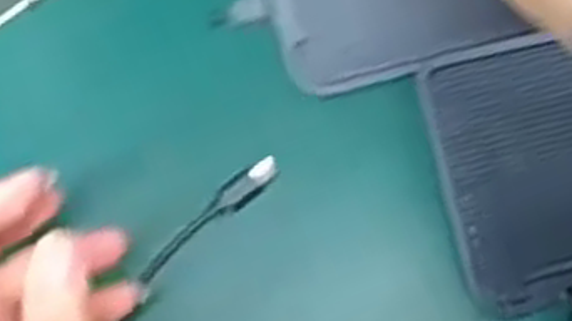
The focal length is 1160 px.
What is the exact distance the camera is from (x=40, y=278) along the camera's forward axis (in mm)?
338

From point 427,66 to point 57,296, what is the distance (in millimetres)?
170

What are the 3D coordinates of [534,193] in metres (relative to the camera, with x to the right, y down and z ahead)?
(0.093, 0.012, 0.431)

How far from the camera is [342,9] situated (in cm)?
43.6

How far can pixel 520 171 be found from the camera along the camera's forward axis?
43.1cm

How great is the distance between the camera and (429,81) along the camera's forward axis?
1.420 ft

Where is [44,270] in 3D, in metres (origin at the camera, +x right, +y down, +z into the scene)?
(-0.068, 0.030, 0.338)

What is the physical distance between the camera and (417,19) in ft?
1.428

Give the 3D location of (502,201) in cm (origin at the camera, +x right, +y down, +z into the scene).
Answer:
(8.1, 1.6, 43.1)

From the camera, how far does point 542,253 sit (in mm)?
429

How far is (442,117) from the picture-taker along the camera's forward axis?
43.2 cm

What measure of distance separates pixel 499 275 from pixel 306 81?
0.103 meters

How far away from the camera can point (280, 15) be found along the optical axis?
1.437ft

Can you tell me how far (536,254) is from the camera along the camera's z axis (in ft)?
1.409
